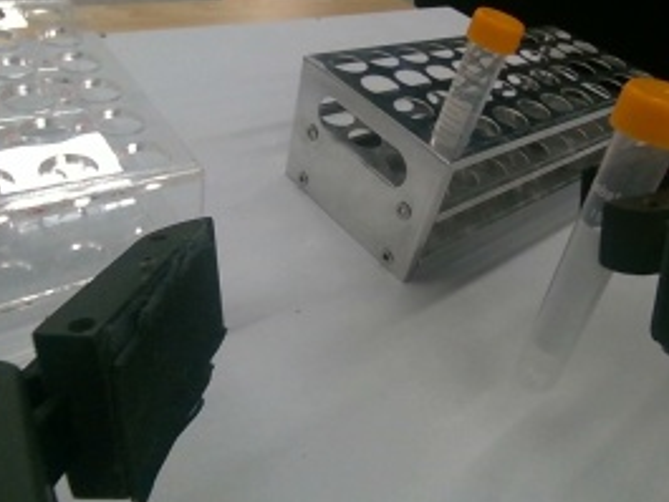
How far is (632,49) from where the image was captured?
40.51 inches

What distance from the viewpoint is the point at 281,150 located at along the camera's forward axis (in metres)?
0.340

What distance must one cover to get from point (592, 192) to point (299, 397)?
13.1 cm

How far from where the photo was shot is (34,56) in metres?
0.232

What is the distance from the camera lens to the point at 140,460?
73 mm

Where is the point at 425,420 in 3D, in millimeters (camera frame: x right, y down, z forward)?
(37, 68, 219)

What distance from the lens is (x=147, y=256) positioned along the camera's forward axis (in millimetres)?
85

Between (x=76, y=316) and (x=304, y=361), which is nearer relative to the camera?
(x=76, y=316)

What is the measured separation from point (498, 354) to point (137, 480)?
0.206 metres

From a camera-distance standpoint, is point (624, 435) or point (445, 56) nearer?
point (624, 435)

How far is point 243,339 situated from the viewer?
233 mm

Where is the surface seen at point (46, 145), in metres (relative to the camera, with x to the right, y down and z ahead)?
(-0.096, -0.036, 0.191)

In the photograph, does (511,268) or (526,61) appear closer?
(511,268)

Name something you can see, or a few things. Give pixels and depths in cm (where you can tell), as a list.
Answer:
- held tube (576, 283): 16.4 cm
- clear plastic rack (61, 177)
- metal rack (402, 177): 26.6 cm

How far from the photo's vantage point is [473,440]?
0.215 m

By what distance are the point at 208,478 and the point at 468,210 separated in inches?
7.05

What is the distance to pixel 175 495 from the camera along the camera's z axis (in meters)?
0.182

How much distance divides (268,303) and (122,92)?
0.106 meters
